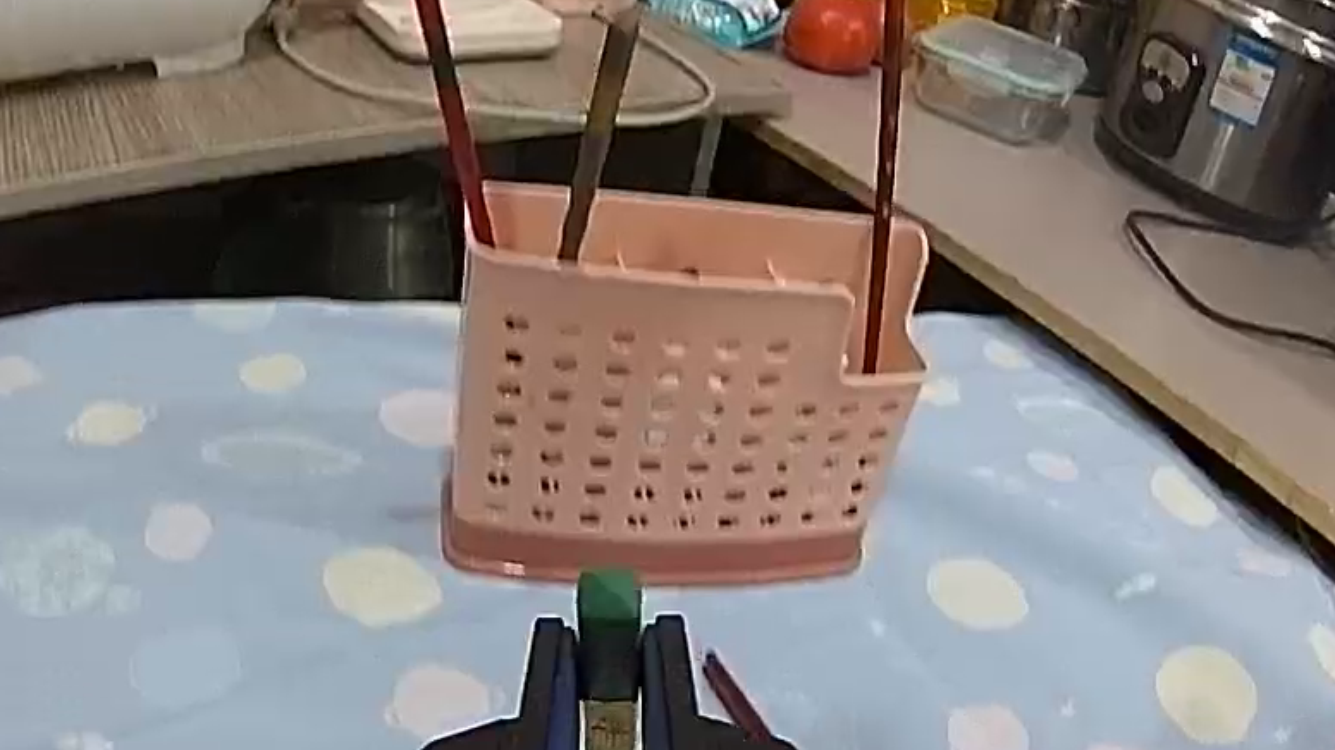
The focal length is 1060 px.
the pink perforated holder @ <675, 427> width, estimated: 7 inches
